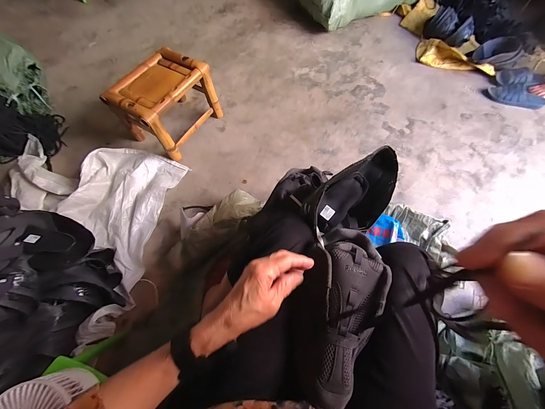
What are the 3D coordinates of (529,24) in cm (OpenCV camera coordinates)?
(153.7, -107.8, 138.3)

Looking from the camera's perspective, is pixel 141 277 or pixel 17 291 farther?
pixel 141 277

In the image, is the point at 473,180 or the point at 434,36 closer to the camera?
the point at 473,180

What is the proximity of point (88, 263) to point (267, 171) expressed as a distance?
718 millimetres

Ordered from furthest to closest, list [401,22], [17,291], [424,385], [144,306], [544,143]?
[401,22]
[544,143]
[144,306]
[17,291]
[424,385]

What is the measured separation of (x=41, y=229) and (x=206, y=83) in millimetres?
793

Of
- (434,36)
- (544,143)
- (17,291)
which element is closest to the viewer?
(17,291)

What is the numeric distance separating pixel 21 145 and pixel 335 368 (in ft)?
5.36

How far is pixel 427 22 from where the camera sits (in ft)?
4.75

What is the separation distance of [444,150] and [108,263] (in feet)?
4.71

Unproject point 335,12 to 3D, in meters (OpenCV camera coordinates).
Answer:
(0.367, -1.115, 1.344)

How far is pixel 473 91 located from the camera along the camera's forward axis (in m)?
1.18

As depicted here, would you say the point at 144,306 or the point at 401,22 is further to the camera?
the point at 401,22

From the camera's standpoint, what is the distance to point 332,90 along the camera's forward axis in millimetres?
1234

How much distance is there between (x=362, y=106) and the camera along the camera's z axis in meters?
1.17

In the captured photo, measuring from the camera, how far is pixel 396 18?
5.028ft

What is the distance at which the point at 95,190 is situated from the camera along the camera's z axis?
974mm

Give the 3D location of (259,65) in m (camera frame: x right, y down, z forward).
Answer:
(-0.077, -0.830, 1.377)

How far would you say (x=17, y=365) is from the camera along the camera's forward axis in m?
0.56

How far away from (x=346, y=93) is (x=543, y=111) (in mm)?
905

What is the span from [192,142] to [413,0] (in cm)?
174.5

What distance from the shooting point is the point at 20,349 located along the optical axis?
581 millimetres

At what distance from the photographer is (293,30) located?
4.977 ft
